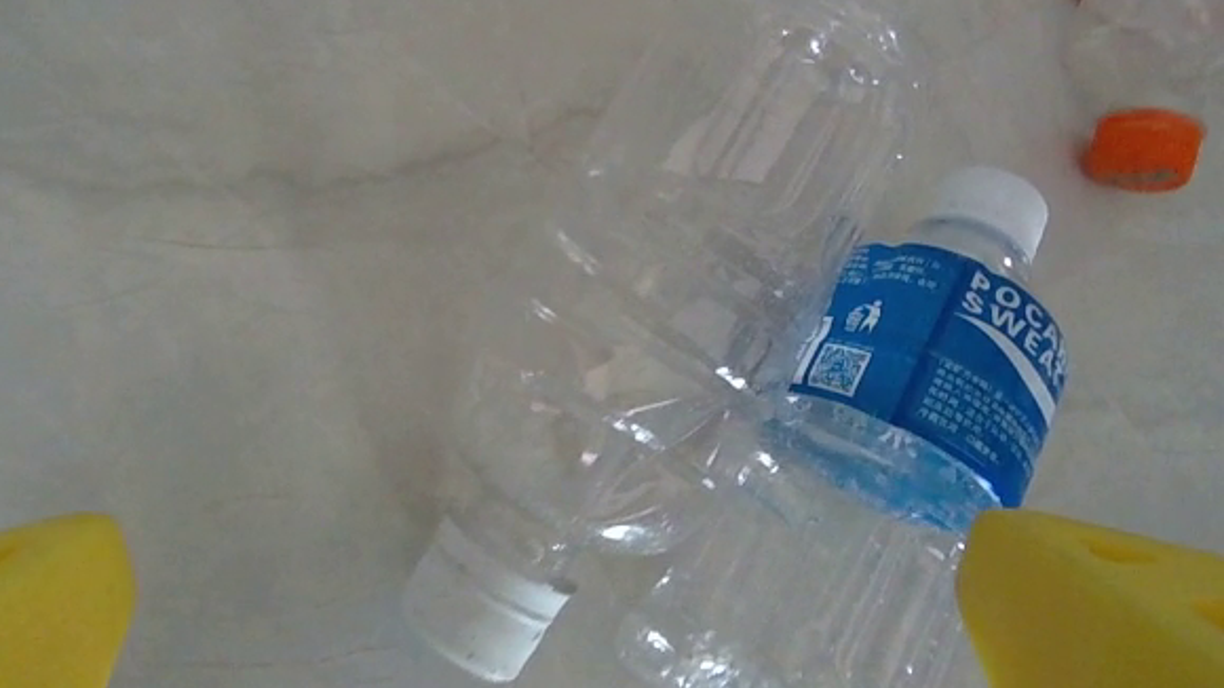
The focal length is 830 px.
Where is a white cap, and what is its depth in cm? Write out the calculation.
Location: (486, 615)
Endpoints: (416, 570), (539, 643)
Size in the image = √((539 − 416)² + (643 − 570)²) = 143 px
Physical size ≈ 2.9 cm
Depth = focal length × physical size ÷ size in the image = 830 × 2.9 ÷ 143 = 16.8 cm
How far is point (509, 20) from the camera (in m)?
0.224
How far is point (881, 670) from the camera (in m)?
0.230
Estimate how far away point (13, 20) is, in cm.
18.0
